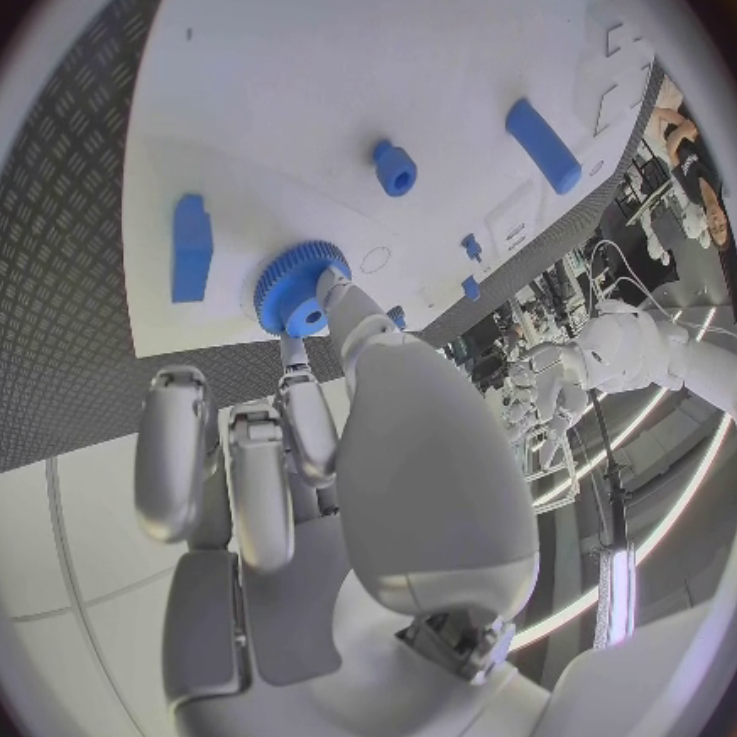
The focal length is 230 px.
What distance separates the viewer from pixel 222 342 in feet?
0.477

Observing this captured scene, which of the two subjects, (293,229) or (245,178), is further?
(293,229)

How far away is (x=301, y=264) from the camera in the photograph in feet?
0.358

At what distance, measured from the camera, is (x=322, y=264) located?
11.8 centimetres

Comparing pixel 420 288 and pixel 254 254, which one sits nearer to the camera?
pixel 254 254

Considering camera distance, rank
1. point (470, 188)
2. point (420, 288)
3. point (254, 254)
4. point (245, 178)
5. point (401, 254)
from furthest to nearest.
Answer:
point (420, 288) > point (401, 254) > point (470, 188) > point (254, 254) > point (245, 178)

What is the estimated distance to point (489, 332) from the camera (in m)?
1.733

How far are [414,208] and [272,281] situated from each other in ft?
0.294

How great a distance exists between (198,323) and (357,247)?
4.11 inches

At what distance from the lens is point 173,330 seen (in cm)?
10.4

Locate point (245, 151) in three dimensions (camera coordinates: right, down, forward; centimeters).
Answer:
(-4.0, -5.9, 5.7)

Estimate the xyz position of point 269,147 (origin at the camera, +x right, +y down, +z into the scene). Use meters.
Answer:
(-0.033, -0.061, 0.061)

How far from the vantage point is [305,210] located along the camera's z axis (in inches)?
3.63

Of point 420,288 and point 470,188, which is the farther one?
point 420,288

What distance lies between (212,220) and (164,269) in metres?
0.030

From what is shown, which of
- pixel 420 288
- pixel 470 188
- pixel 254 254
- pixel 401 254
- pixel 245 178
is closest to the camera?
pixel 245 178

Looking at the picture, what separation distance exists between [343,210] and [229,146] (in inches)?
2.40

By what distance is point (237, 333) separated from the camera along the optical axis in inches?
5.80

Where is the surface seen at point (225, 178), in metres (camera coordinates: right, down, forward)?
(-0.049, -0.054, 0.061)

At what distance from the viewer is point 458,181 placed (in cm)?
11.8

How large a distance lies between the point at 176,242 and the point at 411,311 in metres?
0.273

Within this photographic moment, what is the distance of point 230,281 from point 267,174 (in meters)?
0.053

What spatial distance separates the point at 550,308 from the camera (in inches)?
25.85
